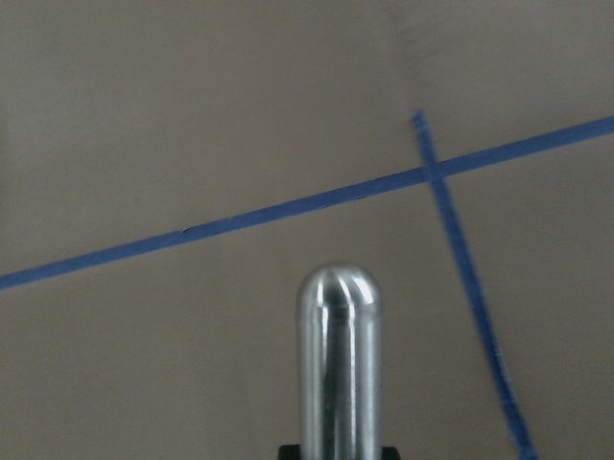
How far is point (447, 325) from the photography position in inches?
10.08

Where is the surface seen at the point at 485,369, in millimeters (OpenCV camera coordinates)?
(99, 76, 249)

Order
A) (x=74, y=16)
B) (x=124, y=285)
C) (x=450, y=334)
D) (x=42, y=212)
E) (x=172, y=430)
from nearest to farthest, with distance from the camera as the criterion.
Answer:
(x=450, y=334) → (x=172, y=430) → (x=124, y=285) → (x=42, y=212) → (x=74, y=16)

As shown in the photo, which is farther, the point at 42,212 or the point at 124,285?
the point at 42,212

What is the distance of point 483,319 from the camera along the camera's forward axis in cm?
25.3

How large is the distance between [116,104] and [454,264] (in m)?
0.256

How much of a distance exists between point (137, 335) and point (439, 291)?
7.61 inches

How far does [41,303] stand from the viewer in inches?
12.14

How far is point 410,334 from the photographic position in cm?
25.9

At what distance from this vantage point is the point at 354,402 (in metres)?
0.198

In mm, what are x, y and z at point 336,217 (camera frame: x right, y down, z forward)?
(18, -10, 278)

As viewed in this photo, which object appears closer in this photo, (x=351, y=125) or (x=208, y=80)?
(x=351, y=125)

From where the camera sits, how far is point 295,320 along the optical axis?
268mm

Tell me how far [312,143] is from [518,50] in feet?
0.453

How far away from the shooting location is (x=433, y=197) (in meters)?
0.268

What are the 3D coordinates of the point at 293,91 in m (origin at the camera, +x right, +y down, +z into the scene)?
(-0.010, -0.094, 0.297)

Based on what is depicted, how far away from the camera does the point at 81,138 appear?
0.322 meters

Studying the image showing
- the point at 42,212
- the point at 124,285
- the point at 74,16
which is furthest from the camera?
the point at 74,16

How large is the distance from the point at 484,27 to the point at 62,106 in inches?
11.76

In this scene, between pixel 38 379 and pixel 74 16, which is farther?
pixel 74 16

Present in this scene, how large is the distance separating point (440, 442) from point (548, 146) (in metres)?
0.180

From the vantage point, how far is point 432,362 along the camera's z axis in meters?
0.254

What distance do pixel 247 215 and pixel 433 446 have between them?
175 millimetres
